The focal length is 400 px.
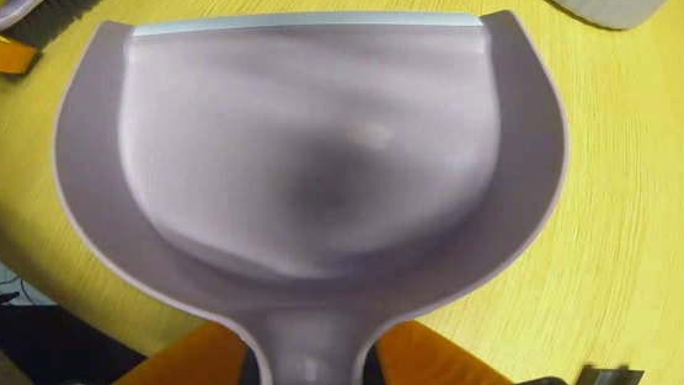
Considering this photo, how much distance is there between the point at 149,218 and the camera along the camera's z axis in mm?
160

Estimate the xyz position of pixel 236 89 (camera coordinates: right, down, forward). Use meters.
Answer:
(-0.049, -0.054, 0.174)

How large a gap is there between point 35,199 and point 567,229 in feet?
1.203

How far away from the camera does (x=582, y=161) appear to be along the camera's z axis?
24.7cm

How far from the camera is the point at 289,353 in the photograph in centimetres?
10.8

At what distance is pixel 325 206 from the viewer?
0.172 m

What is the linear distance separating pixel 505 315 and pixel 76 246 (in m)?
0.271

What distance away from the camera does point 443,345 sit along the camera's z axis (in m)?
0.113

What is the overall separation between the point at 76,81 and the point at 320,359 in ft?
0.522

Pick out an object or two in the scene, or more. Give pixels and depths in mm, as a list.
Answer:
- dustpan (306,148): 176 mm

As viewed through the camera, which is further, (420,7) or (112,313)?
(420,7)

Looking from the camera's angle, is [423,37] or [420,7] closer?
[423,37]

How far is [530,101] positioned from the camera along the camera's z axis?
157 millimetres

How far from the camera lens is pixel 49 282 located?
0.203 meters

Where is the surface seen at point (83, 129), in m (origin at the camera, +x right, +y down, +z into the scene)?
(-0.112, -0.027, 0.142)

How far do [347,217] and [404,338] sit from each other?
0.228 feet

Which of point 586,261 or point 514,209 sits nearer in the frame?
point 514,209

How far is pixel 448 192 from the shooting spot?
17.1 cm
